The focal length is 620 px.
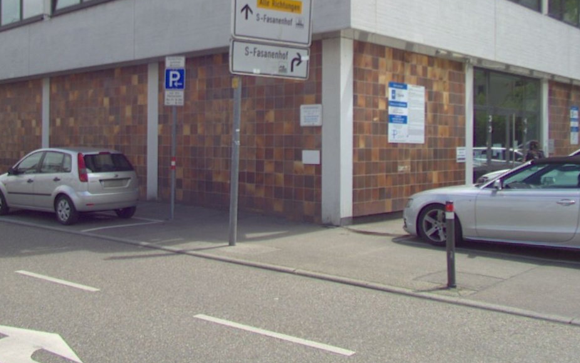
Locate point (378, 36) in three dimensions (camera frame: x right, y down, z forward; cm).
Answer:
(171, -276, 1251)

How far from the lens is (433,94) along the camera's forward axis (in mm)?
14361

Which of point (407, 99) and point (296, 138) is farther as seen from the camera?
point (407, 99)

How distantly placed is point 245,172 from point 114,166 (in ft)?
8.96

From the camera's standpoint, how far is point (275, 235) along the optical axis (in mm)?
10862

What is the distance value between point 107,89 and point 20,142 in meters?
5.04

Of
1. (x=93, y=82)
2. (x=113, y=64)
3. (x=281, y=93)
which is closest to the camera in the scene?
(x=281, y=93)

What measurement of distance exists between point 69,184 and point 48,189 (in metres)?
0.57

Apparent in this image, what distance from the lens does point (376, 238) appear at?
10.9m

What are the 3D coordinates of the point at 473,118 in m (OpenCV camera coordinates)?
(4.38, -1.51, 16.00)

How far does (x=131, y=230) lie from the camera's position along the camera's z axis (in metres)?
11.2

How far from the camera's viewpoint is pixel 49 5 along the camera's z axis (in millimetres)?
17910

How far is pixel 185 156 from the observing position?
14.3 metres

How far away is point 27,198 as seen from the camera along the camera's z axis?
475 inches

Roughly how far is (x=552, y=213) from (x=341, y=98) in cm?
406

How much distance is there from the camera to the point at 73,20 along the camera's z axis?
16.0m

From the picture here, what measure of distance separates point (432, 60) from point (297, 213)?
4762mm

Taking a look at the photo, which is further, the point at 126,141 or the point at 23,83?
the point at 23,83

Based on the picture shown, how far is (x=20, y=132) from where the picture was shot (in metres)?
19.2

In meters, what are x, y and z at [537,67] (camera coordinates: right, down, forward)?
(6.37, -2.94, 17.49)

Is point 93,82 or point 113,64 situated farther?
point 93,82

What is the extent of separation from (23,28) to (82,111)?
14.9 feet

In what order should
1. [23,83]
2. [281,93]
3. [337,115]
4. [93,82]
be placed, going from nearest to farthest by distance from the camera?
[337,115]
[281,93]
[93,82]
[23,83]
